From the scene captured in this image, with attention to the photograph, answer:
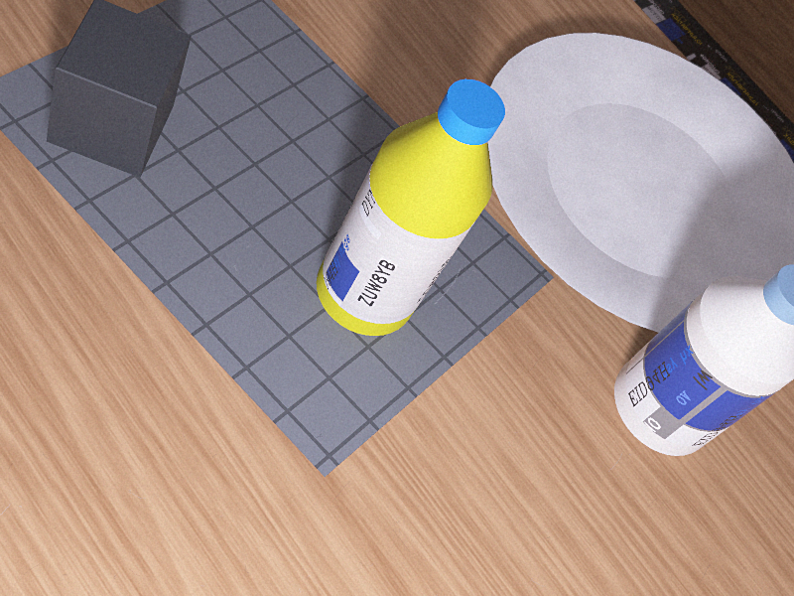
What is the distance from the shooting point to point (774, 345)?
61.0 centimetres

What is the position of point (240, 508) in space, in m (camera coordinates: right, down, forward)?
(-0.081, 0.109, 0.590)

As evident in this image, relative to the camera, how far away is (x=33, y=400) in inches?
22.97

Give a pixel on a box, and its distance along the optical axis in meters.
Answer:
(116,86), 0.618 meters

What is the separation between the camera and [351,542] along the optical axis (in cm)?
60.1

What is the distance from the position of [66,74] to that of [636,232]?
0.39 meters

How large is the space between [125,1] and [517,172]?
28.1cm

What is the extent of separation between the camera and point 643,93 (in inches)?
33.44

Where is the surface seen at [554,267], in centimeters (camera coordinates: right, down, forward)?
(10.0, -1.9, 71.8)

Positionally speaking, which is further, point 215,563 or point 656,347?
point 656,347

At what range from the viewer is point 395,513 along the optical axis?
61.8 centimetres

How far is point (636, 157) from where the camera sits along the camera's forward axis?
2.680 feet

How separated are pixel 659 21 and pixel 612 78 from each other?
4.412ft

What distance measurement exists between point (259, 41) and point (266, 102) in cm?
5.3

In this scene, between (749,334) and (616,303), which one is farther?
(616,303)

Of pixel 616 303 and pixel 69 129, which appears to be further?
pixel 616 303

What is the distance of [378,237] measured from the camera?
59.7cm

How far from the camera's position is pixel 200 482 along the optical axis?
590mm
